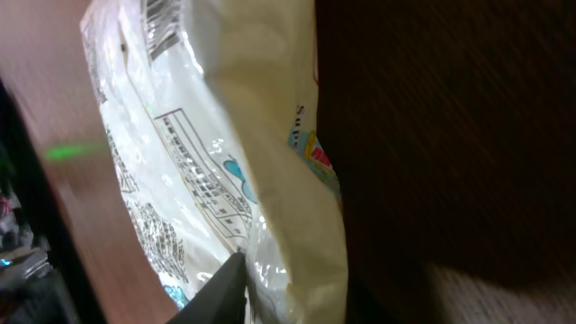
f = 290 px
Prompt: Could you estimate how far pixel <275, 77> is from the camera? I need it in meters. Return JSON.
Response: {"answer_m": 0.069}

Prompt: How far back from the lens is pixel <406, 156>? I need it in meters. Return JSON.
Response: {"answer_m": 0.088}

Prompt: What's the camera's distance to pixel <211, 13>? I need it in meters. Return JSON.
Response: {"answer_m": 0.064}

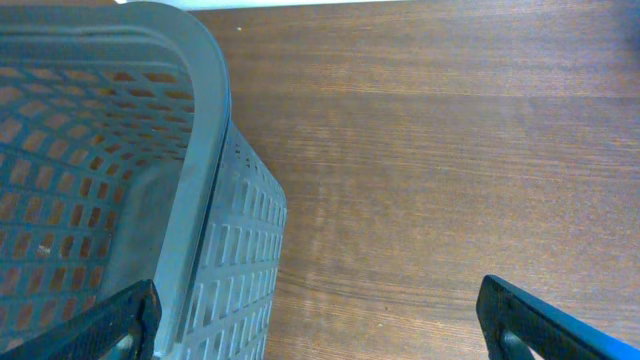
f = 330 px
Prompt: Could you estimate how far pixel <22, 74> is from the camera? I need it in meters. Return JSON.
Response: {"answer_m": 0.244}

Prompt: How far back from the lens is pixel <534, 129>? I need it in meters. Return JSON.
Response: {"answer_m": 0.393}

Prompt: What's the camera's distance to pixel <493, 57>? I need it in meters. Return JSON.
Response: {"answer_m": 0.424}

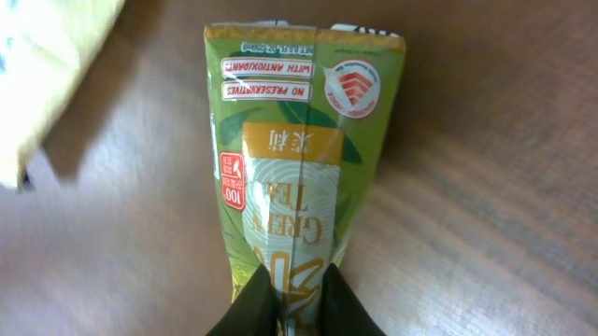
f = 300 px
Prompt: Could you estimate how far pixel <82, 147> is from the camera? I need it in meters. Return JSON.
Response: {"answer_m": 0.171}

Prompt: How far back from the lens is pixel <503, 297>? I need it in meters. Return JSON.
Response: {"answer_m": 0.113}

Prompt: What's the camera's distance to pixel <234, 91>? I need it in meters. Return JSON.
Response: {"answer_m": 0.071}

